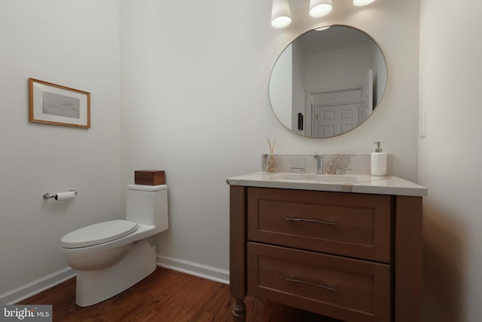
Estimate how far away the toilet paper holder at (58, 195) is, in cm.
162.8
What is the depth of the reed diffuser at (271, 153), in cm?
147.7
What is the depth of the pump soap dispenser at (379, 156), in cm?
118.2
